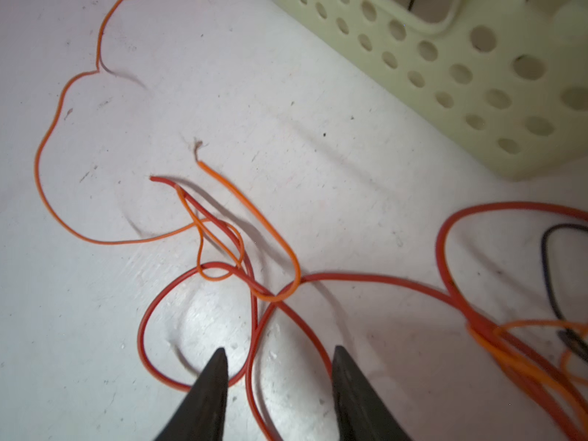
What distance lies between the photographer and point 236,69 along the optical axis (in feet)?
0.519

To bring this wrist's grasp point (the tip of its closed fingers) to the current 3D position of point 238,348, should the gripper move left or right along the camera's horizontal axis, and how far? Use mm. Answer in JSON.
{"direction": "left", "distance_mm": 22}

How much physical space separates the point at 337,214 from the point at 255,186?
49mm

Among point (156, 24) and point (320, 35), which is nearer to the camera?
point (320, 35)

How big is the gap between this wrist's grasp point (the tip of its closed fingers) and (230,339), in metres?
0.047

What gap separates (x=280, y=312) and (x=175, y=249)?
0.073 meters

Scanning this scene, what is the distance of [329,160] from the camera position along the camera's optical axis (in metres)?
0.138

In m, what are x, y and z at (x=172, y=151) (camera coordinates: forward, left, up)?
(0.158, 0.081, 0.043)

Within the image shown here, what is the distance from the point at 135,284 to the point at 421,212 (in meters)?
0.167

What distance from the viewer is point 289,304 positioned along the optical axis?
130mm

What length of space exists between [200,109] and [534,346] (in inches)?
8.06

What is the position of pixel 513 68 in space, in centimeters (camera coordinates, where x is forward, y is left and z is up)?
(7.9, -6.5, 4.2)

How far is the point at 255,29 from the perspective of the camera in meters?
0.160

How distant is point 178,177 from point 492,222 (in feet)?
0.558

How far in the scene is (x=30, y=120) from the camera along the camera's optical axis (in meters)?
0.188

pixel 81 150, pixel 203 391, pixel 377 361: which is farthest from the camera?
pixel 81 150

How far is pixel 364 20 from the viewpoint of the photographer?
0.357 ft

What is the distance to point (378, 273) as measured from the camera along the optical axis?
0.409ft

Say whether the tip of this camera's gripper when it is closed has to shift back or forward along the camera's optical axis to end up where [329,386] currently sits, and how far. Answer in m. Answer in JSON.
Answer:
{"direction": "forward", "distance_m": 0.026}

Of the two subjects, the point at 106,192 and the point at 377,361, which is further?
the point at 106,192

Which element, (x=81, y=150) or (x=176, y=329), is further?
(x=81, y=150)

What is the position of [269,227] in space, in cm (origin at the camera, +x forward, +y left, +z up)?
(13.8, 1.4, -0.4)

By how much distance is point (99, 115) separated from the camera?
6.87 inches

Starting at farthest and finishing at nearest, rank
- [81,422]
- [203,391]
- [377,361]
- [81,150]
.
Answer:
[81,150]
[81,422]
[377,361]
[203,391]

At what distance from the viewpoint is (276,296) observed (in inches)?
5.11

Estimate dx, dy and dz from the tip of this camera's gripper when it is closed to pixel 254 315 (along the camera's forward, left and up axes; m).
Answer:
(0.037, 0.013, 0.003)

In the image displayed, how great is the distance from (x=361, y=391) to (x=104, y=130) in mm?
216
